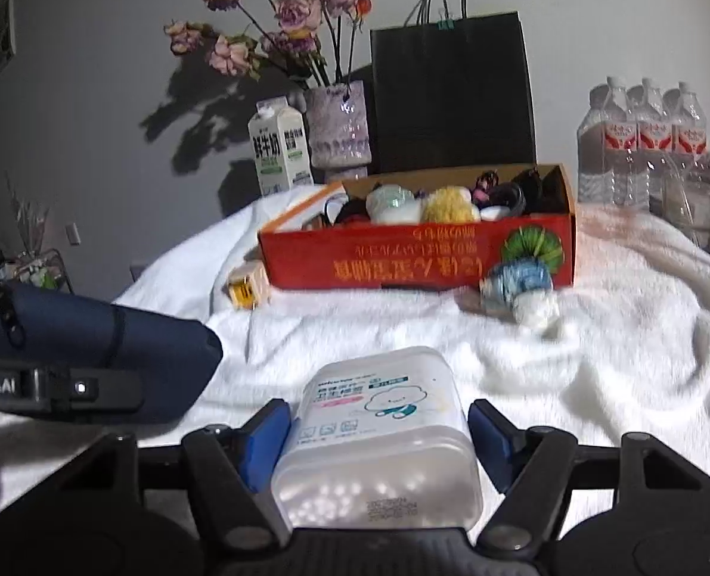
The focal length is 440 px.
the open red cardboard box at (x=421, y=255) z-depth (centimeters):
41.0
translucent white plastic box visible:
Yes
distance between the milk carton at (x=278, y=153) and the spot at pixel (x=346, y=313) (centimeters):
41.4
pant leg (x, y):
Pant leg not visible
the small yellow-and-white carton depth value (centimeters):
45.2
